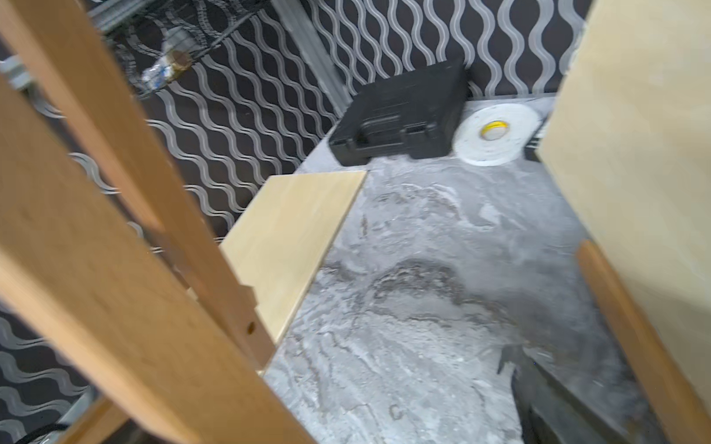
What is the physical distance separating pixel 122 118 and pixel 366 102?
0.52 meters

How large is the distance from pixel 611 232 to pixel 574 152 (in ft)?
0.25

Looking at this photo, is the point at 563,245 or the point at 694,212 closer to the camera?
the point at 694,212

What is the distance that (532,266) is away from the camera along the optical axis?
0.30 m

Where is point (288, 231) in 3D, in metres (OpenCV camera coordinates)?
(-0.125, 0.015, 0.558)

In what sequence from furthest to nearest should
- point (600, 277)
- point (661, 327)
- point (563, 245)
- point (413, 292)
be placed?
1. point (413, 292)
2. point (563, 245)
3. point (600, 277)
4. point (661, 327)

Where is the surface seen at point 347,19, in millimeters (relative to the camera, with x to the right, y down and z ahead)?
(-16, -398, 606)

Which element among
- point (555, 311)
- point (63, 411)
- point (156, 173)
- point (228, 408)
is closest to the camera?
point (228, 408)

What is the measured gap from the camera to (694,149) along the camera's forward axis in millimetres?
153

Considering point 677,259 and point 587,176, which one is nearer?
point 677,259

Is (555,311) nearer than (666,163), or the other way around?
(666,163)

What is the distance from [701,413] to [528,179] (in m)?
0.26

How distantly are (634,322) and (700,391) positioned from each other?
40mm

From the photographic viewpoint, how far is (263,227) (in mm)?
606

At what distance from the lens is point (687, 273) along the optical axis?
6.31 inches

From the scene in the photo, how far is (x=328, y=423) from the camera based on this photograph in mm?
315

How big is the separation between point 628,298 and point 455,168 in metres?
0.28

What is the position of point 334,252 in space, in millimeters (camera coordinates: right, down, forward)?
(-32, 43, 464)

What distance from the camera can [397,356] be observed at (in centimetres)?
32.0

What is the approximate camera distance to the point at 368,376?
323mm

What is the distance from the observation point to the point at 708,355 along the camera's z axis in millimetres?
155

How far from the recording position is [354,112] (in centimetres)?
57.7

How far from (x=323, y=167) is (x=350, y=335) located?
36.9cm
